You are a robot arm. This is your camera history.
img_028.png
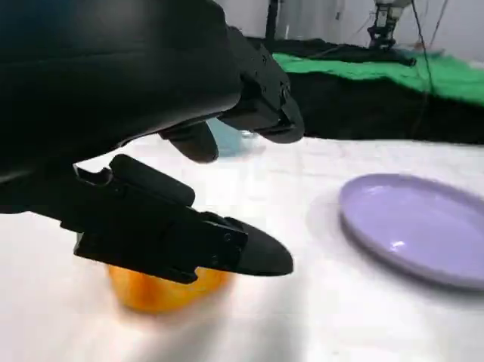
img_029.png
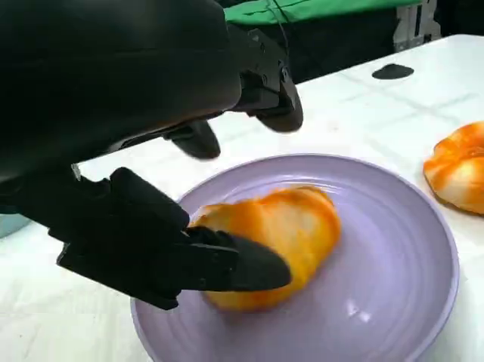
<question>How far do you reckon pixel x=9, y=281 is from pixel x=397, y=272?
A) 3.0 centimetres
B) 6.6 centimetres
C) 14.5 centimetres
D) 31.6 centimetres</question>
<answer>D) 31.6 centimetres</answer>
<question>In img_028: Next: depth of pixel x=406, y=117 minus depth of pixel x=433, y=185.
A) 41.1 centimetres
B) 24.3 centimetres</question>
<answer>A) 41.1 centimetres</answer>
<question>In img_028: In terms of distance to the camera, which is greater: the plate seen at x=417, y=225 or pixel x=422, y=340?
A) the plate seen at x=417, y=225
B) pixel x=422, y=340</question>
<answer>A) the plate seen at x=417, y=225</answer>
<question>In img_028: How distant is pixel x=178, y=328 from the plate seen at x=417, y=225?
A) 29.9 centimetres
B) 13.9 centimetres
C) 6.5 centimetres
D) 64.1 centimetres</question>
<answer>A) 29.9 centimetres</answer>
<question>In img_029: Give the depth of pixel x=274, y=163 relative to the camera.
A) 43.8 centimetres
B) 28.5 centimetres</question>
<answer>B) 28.5 centimetres</answer>
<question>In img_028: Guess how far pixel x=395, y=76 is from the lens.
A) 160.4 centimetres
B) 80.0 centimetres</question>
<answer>B) 80.0 centimetres</answer>
